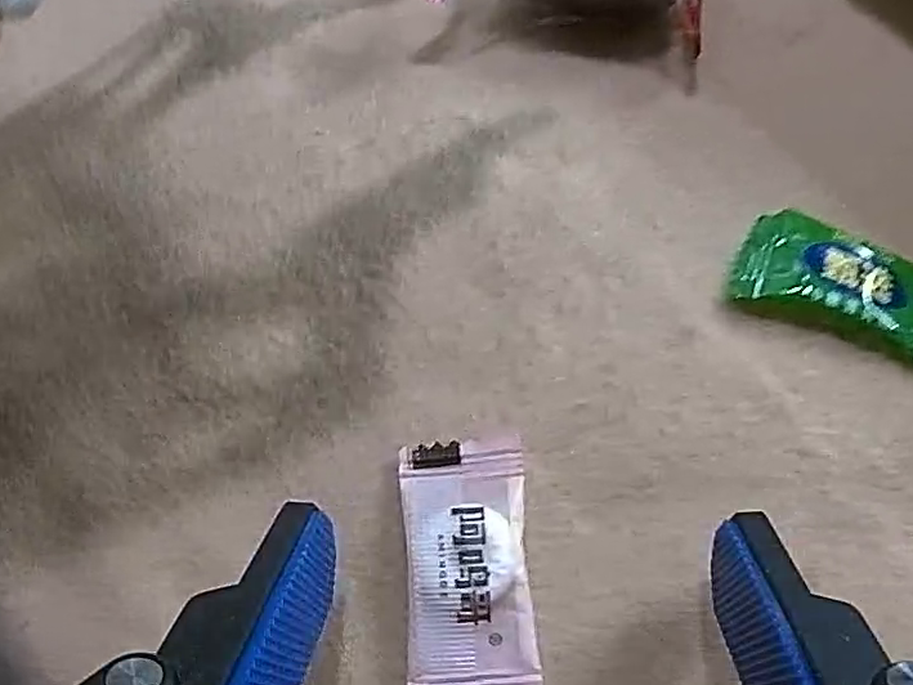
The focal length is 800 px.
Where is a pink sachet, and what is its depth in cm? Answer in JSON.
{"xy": [468, 585], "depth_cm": 12.7}
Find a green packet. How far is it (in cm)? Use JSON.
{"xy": [841, 282], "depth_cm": 14.7}
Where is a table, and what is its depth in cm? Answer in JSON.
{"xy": [191, 308], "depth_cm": 16.5}
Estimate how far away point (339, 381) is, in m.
0.153
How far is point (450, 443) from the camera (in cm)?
14.3
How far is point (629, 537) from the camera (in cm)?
13.3
